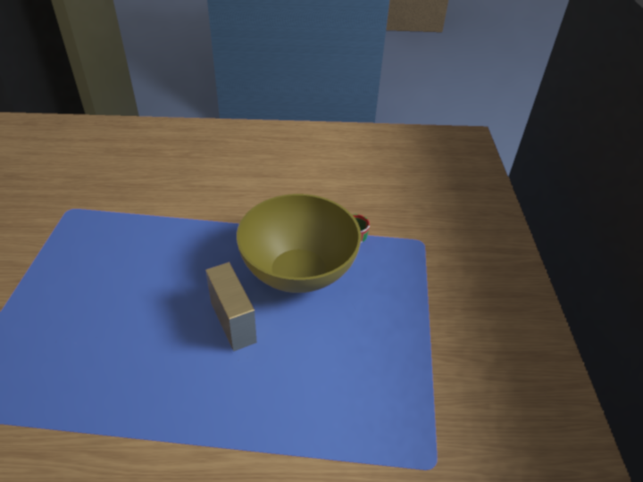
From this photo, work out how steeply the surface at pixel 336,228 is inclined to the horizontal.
~61°
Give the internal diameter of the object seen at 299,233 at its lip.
~15.3 cm
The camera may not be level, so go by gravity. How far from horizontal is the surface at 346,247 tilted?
~57°
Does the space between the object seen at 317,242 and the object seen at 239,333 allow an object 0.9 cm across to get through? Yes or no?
yes
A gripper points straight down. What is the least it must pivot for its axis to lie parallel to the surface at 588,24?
~0°
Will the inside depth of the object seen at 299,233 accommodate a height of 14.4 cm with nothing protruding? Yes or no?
no
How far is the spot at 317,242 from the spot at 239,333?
~19.3 cm
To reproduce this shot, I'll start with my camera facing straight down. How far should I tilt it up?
~46°
